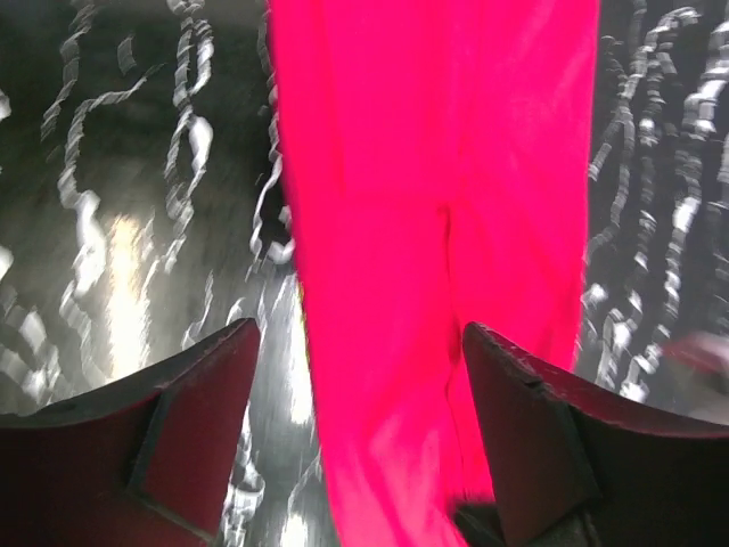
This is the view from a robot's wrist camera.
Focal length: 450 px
From the viewpoint of this photo, the red cloth seen at column 433, row 171 is 28.0 centimeters away.
In camera coordinates, point column 275, row 31 has a depth of 24.7 centimeters.
Checking point column 231, row 296 against point column 621, row 202, the farther from the camera turns out to be point column 621, row 202.
From the camera's viewpoint, the farther of point column 433, row 150 and point column 35, row 472 is point column 433, row 150.
The depth at point column 273, row 354 is 28.7 centimeters.
The range from the camera to point column 214, row 292 is 26.9 centimeters.
